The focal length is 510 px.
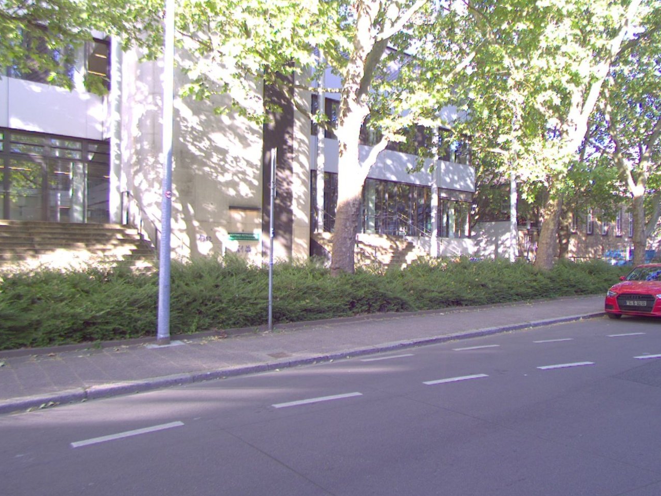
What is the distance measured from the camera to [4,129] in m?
18.0

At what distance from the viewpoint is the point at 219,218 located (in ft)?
57.7

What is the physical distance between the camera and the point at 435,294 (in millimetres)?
12518

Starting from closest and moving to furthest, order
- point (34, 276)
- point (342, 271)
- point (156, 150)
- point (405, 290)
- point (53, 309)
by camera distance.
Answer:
point (53, 309) < point (34, 276) < point (342, 271) < point (405, 290) < point (156, 150)

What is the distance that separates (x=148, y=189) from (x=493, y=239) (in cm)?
3364

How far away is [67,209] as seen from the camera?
19.3 meters

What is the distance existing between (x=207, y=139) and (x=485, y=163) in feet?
102

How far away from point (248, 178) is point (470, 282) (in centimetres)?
858

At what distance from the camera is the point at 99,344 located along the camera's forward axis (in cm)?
759

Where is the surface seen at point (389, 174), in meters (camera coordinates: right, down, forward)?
(3.42, -4.08, 29.47)

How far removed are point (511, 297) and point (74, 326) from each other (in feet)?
37.6

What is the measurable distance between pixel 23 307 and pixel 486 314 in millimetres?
9506

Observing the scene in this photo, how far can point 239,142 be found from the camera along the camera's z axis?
18044 mm

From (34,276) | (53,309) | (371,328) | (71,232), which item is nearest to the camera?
(53,309)

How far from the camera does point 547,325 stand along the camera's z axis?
11392 millimetres

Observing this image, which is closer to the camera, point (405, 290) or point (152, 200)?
point (405, 290)

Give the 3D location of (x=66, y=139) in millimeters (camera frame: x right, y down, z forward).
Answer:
(-10722, -4246, 20965)

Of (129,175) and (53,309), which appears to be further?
(129,175)

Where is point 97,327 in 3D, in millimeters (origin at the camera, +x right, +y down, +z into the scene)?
(-3498, 1148, 7737)

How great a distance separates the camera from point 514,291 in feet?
48.4

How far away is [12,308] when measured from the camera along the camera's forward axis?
7.44 metres

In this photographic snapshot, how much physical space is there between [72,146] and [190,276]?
12.9 meters

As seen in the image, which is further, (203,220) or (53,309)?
(203,220)
